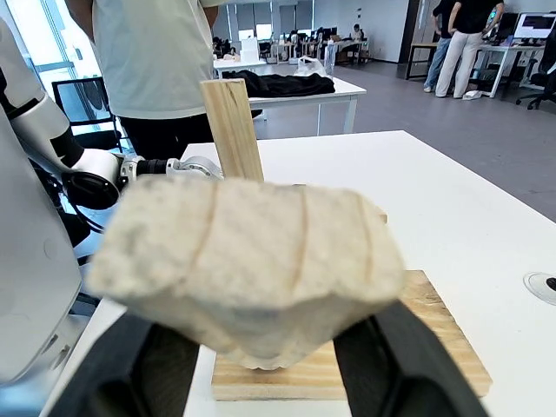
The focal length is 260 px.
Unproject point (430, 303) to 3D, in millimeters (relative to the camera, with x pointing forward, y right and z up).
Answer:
(252, 148, -71)

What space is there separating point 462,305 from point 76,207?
1.745 feet

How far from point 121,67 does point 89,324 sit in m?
0.941

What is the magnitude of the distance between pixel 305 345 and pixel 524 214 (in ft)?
1.732

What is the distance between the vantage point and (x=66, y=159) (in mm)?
357

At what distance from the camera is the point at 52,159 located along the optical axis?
34.6 cm

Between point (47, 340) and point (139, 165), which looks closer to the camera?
point (47, 340)

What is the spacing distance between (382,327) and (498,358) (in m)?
0.277

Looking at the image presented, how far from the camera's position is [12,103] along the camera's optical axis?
11.25 inches

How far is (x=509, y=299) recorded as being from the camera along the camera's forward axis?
301 millimetres

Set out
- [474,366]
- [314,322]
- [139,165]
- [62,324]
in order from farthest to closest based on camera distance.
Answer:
[139,165] → [62,324] → [474,366] → [314,322]

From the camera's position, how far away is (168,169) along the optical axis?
0.431 metres

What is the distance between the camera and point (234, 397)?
0.710 feet

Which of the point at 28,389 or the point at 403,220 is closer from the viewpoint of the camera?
the point at 28,389

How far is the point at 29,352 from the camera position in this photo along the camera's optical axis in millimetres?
239

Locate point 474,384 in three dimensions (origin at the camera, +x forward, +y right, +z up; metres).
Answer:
(0.197, 0.151, -0.116)

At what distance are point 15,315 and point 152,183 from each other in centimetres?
28.6

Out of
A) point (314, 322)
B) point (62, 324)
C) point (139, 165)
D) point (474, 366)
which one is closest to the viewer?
point (314, 322)

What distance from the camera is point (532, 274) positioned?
1.076 ft

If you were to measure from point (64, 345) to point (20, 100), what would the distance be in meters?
0.278

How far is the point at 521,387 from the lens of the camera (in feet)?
0.730

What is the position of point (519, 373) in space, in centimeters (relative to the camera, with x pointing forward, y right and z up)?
(23.2, 21.9, -12.9)

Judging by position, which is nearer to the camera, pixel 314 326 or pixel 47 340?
pixel 314 326
